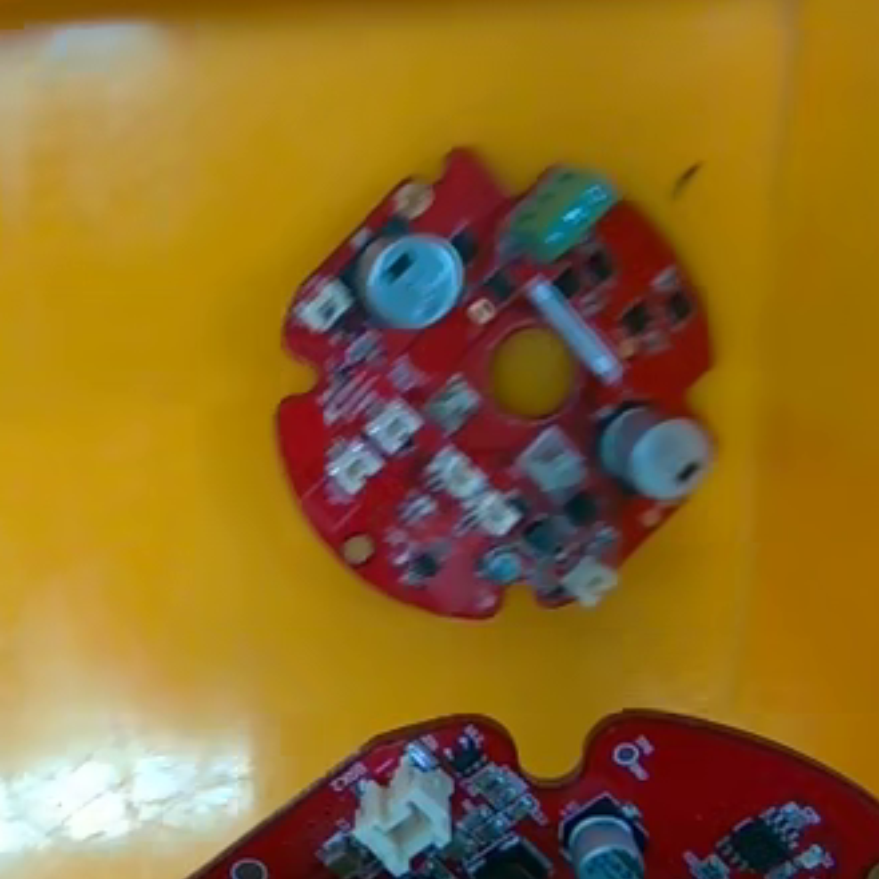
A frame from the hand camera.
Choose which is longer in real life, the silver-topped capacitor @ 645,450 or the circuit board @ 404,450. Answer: circuit board
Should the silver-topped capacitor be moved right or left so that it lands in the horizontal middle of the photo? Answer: left
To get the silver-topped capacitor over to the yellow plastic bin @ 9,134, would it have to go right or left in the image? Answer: left
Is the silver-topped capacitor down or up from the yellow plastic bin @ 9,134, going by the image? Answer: down
